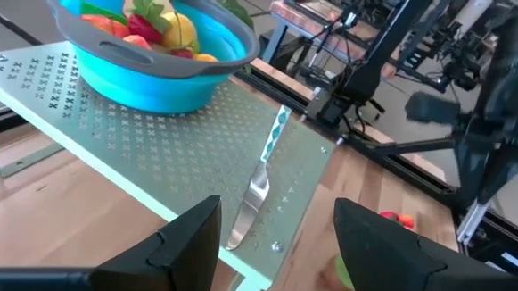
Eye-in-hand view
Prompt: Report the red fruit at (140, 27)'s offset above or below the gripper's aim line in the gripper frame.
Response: It's 8.3 cm up in the gripper's frame.

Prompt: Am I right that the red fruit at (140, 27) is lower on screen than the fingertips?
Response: No.

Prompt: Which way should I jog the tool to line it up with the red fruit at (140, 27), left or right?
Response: Going by the photo, left.

